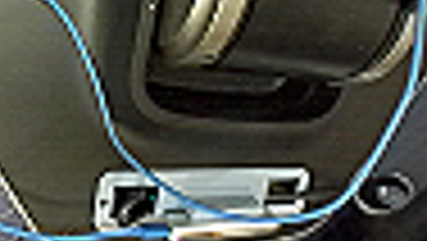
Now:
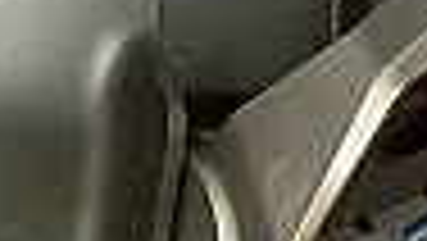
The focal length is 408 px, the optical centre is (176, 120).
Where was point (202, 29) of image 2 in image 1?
out of view
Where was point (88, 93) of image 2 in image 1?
out of view
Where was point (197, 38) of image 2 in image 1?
out of view
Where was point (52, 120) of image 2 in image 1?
out of view
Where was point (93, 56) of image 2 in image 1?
out of view
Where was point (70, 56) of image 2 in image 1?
out of view
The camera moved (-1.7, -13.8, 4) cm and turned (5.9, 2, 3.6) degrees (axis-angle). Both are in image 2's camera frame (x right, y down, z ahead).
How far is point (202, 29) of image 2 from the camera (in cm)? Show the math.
Same point in image 1: out of view, so can't triangulate
Depth by eye ~ 30.0 cm
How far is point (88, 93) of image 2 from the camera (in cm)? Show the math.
Same point in image 1: out of view, so can't triangulate
Depth by eye ~ 23.6 cm
